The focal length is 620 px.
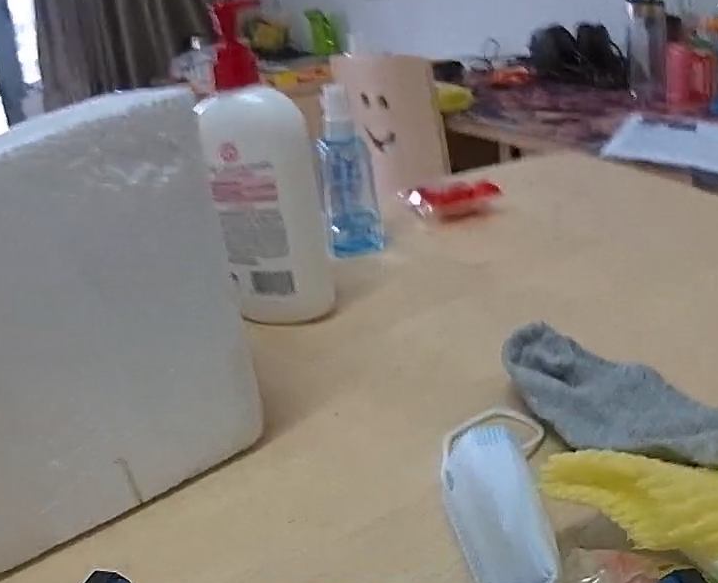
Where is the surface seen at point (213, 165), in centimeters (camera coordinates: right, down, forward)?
(-8.3, -7.3, 34.1)

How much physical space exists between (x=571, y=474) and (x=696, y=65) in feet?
3.54

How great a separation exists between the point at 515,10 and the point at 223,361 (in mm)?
1533

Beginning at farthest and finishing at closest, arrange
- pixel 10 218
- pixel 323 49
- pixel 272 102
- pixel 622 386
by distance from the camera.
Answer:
pixel 323 49 > pixel 272 102 > pixel 622 386 > pixel 10 218

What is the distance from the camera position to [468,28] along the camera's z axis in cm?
167.3

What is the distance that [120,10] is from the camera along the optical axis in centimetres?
300.9

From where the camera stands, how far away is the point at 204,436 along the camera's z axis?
0.26 m

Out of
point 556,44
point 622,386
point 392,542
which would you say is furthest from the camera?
point 556,44

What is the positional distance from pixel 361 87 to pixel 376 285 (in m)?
0.79

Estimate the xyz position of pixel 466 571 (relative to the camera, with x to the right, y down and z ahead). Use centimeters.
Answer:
(3.8, 9.8, 19.8)

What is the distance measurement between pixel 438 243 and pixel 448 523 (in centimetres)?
28.2

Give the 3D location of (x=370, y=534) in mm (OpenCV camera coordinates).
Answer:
(4, 92, 221)

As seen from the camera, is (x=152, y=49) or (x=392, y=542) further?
(x=152, y=49)

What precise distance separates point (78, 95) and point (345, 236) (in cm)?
320.8

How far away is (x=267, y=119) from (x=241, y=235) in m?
0.07

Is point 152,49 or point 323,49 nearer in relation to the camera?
point 323,49

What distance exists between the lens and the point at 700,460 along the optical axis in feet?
0.65

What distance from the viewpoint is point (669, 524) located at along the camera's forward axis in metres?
0.13

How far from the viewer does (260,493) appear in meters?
0.25

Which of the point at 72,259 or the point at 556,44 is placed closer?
the point at 72,259

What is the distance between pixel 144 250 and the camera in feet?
0.71

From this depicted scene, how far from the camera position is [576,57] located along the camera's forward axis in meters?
1.15

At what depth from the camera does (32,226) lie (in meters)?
0.19
